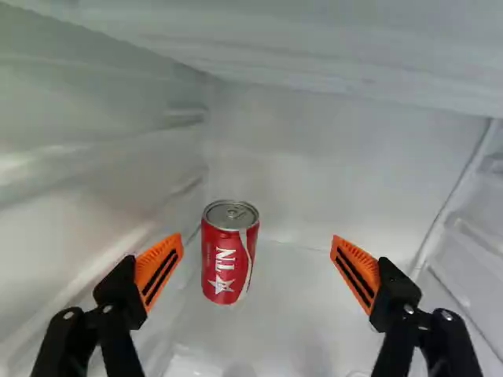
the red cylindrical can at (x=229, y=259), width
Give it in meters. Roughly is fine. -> 0.05 metres or so.
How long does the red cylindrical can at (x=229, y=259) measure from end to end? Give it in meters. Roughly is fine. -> It measures roughly 0.11 metres.
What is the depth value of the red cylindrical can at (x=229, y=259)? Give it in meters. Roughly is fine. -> The depth is 0.17 metres.
